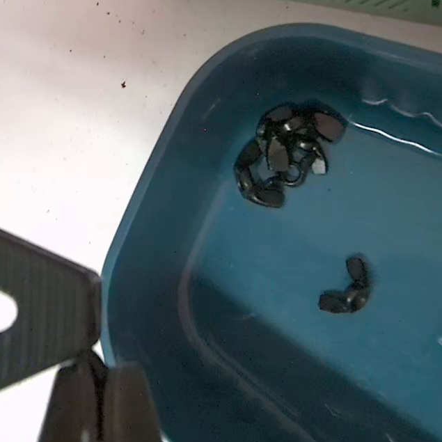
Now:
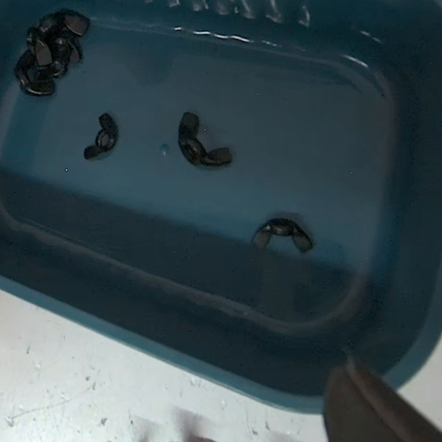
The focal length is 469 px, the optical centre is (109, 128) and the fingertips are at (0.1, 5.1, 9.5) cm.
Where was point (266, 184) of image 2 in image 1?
out of view
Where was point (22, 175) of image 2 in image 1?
[230, 298]
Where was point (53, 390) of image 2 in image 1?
out of view
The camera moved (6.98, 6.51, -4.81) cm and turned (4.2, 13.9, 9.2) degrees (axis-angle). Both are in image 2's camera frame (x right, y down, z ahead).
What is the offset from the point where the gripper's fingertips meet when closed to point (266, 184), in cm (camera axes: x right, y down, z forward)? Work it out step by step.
In image 1: out of view, so can't triangulate
Depth by eye ~ 24.2 cm
Right of the camera ~ 8.2 cm
Down from the camera ~ 2.7 cm
From the fingertips = (right, down, depth) - fingertips = (8.2, 2.7, 24.2) - (0.1, 5.1, 9.5) = (8.1, -2.4, 14.7) cm
Would the fingertips close on that exact spot? no
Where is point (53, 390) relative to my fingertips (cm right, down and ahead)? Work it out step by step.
In image 1: out of view, so can't triangulate
Depth by eye ~ 25.8 cm
Right of the camera ~ -3.1 cm
Down from the camera ~ 13.5 cm
From the fingertips = (right, down, depth) - fingertips = (-3.1, 13.5, 25.8) - (0.1, 5.1, 9.5) = (-3.2, 8.4, 16.3) cm
Would the fingertips close on that exact spot? no
